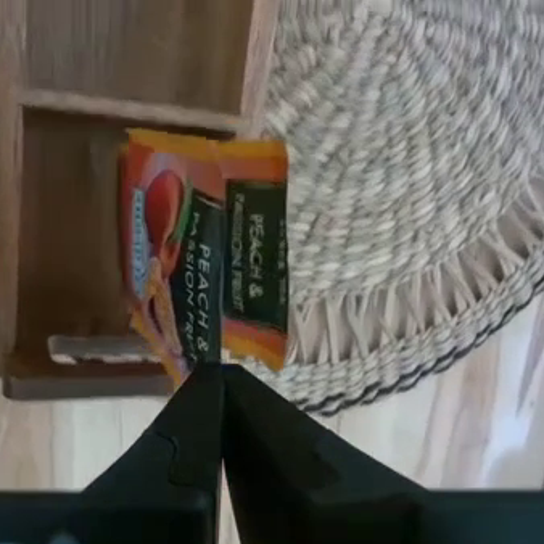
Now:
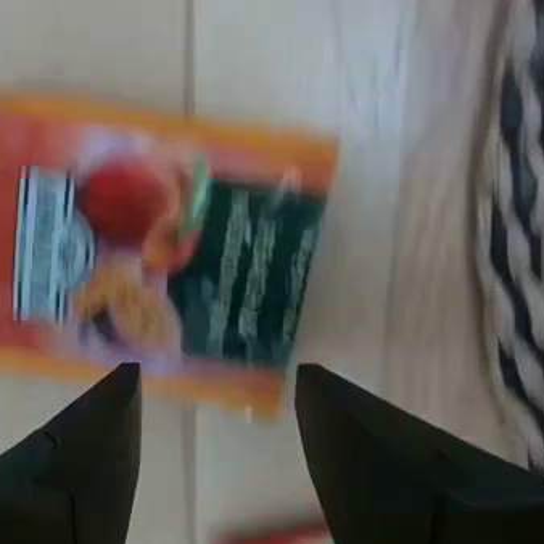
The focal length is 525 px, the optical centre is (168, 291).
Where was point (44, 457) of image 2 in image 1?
on the gripper
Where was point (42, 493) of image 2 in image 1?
on the gripper
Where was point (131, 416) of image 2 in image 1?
on the gripper
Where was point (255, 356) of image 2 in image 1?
out of view
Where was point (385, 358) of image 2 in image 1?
out of view
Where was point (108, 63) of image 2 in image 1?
out of view
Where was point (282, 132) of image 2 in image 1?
out of view
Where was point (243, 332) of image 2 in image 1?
out of view
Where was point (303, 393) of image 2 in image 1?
on the gripper
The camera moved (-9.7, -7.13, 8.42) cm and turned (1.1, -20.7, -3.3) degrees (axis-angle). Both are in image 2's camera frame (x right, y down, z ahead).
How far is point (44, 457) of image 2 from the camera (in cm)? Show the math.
Same point in image 1: it moves with the camera, so can't triangulate
Depth by eye ≈ 6.7 cm
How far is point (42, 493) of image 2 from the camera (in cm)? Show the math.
Same point in image 1: it moves with the camera, so can't triangulate
Depth by eye ≈ 5.8 cm
